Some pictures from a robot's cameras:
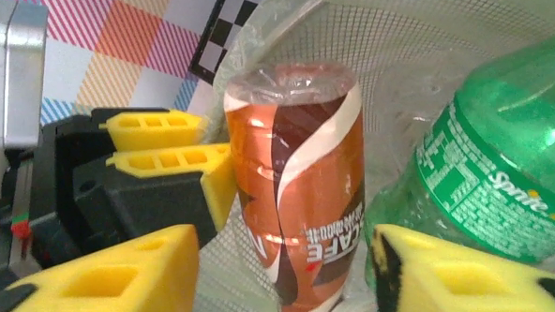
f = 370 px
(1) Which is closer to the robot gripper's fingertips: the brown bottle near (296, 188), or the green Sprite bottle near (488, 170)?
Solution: brown bottle
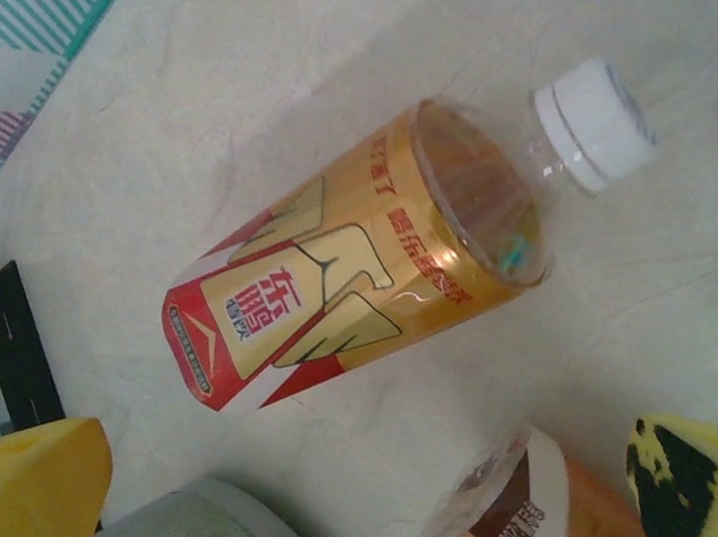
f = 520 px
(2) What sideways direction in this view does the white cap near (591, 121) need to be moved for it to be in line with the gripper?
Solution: left
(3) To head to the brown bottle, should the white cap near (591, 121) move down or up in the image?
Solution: down
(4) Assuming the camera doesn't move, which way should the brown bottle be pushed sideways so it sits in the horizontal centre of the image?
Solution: left
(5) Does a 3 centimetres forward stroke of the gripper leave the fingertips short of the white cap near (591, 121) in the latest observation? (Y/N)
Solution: Y
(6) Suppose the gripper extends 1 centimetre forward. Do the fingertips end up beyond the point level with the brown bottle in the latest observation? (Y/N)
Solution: N
